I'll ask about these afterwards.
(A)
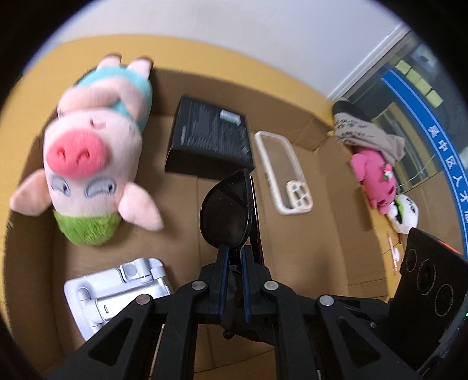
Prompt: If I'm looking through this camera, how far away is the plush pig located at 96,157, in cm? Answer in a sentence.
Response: The plush pig located at 96,157 sits about 8.4 centimeters away.

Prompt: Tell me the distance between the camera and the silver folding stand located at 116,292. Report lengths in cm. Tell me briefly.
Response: About 11.2 centimeters.

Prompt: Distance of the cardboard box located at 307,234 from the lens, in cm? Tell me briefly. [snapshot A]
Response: Estimated at 26.0 centimeters.

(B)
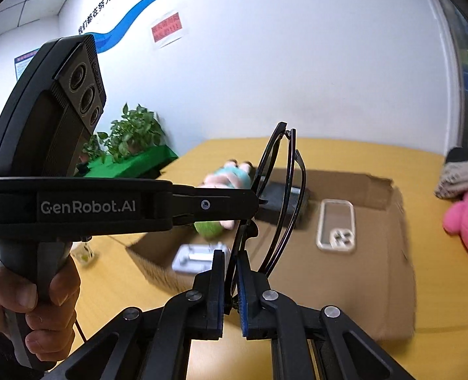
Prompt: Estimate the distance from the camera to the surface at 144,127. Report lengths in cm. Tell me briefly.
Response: About 111.3 centimeters from the camera.

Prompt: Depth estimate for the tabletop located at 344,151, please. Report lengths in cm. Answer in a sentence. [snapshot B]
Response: It's about 69.2 centimeters away.

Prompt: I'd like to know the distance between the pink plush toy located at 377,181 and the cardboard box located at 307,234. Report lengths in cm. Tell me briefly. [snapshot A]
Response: 33.2 centimeters

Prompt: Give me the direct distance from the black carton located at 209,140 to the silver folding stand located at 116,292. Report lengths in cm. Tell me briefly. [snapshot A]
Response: Approximately 17.8 centimeters.

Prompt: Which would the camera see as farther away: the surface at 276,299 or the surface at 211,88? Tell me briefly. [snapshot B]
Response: the surface at 211,88

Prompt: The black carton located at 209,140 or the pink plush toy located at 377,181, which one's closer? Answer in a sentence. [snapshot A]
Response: The nearer one is the black carton.

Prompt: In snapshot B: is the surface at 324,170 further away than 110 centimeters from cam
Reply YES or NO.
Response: NO

